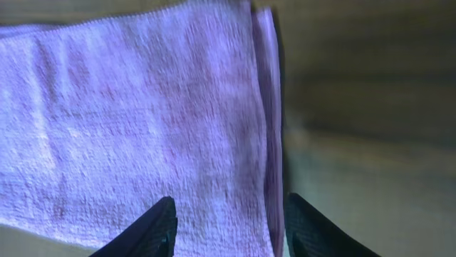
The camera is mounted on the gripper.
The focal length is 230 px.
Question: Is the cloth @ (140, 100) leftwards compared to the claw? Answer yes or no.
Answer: yes

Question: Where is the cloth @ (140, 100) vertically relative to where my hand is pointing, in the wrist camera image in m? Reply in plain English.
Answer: About 0.027 m up.

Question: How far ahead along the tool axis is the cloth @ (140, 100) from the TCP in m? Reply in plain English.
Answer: Roughly 0.064 m.

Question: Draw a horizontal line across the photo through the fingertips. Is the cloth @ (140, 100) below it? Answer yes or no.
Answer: No.

